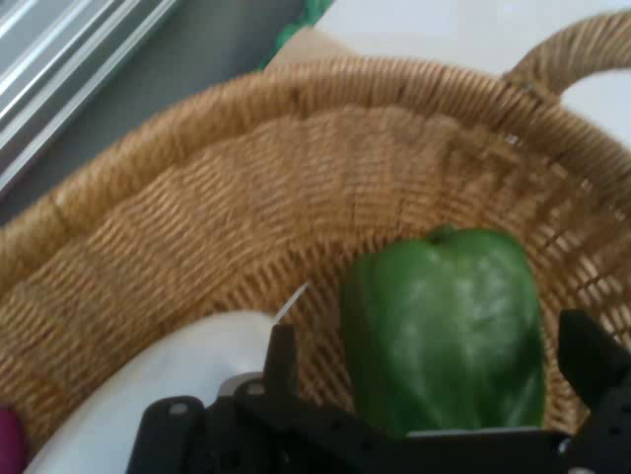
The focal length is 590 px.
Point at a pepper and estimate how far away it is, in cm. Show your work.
Location: (443, 326)
Opposite edges: (341, 336), (541, 323)
Size in the image = sqrt((541 - 341)^2 + (336 - 323)^2) = 200 px
True size: about 7.6 cm
Depth = focal length * true size / size in the image = 590 * 7.6 / 200 = 22.4 cm
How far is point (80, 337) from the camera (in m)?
0.246
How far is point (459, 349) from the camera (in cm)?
20.2
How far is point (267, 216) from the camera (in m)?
0.268
